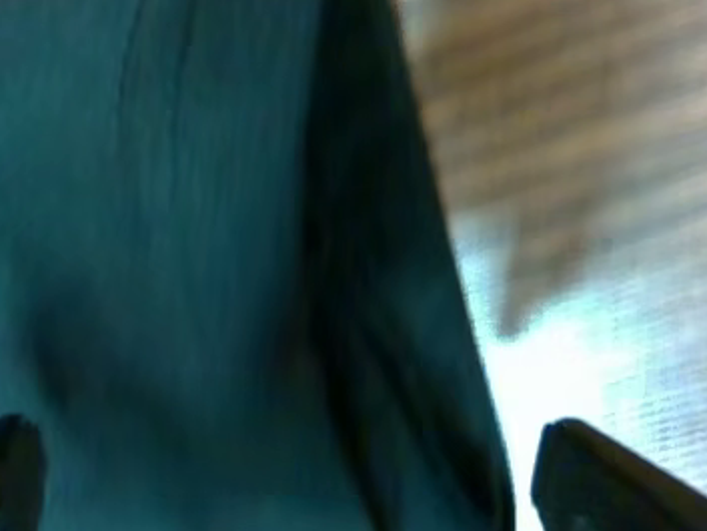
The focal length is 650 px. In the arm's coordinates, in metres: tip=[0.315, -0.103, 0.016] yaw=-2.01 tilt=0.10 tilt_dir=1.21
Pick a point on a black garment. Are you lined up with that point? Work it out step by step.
Black garment: pixel (47, 201)
Where the gripper would land: (297, 381)
Error right in the image ~ -0.040 m
Error up in the image ~ 0.030 m
Image right, in the arm's axes = (cos(yaw), sin(yaw)) = (cos(-2.01), sin(-2.01)) = (-0.425, -0.905)
Image up, in the arm's axes = (-sin(yaw), cos(yaw)) = (0.905, -0.425)
Move = error right * image right + error up * image up = -0.040 * (-0.425, -0.905) + 0.030 * (0.905, -0.425) = (0.044, 0.023) m
Target = tip + move = (0.315, -0.103) + (0.044, 0.023) = (0.359, -0.080) m
Length of the move = sqrt(0.044**2 + 0.023**2) = 0.050 m
Lined up (within 0.02 m)? 0.050 >= 0.02, so no
